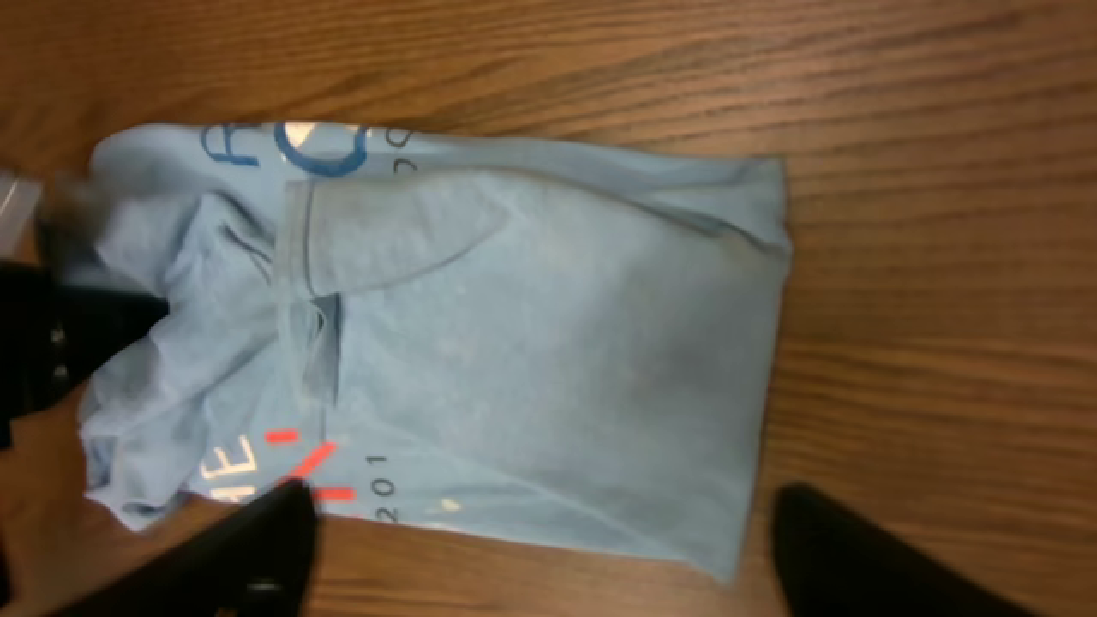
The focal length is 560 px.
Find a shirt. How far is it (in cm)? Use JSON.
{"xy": [549, 309], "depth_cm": 26.1}
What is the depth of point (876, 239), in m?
0.218
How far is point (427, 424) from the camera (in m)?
0.289
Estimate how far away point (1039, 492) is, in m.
0.216
